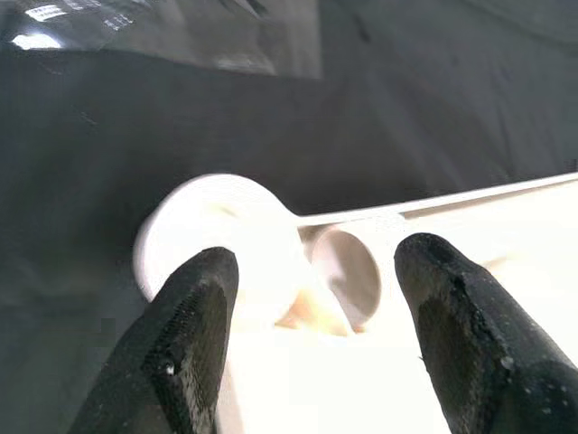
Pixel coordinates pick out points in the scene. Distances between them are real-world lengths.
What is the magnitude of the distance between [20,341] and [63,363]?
0.055 ft

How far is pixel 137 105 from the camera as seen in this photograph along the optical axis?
155 millimetres

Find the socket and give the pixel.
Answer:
(212, 231)

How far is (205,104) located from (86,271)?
0.090 metres

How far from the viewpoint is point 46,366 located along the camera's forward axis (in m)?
0.131

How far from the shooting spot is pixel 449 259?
79 mm

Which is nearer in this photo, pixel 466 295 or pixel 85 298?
pixel 466 295

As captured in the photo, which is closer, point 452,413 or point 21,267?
point 452,413

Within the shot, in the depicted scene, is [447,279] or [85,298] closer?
[447,279]

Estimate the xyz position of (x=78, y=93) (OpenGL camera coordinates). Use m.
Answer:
(-0.084, 0.047, -0.143)

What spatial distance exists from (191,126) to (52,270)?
82 millimetres

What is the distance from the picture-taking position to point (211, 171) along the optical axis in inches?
6.65

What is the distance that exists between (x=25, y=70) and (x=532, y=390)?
0.575 ft

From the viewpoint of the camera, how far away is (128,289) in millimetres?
146

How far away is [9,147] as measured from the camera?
13.0 cm

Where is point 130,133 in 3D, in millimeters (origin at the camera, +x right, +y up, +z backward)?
(-67, 34, -152)

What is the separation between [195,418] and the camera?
0.068 metres

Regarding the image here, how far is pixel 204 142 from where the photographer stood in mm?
170
